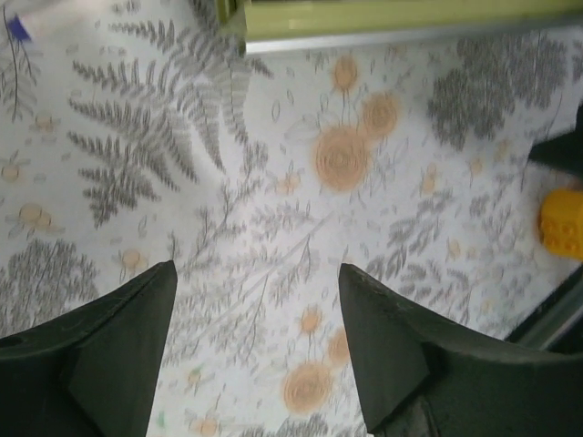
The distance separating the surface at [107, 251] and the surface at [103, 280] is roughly 0.018 m.
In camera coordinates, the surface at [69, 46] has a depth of 0.201 m.
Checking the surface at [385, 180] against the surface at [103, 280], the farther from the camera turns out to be the surface at [385, 180].
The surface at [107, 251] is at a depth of 0.225 m.
